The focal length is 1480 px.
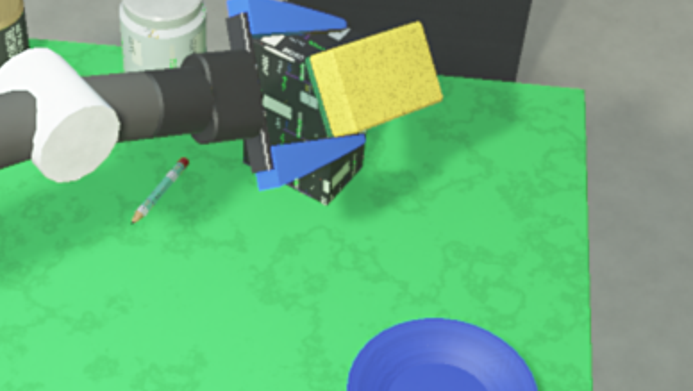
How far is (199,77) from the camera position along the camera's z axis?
1036 mm

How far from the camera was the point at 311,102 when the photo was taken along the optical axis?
4.293 feet

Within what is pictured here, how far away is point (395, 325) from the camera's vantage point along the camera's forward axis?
4.169 feet

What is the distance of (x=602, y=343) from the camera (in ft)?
7.853

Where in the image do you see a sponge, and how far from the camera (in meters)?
[374, 81], 1.146 meters

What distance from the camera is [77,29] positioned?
2831 mm

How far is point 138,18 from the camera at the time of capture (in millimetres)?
1343

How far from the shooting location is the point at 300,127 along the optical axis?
4.390 feet

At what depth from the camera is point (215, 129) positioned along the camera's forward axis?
104.6cm
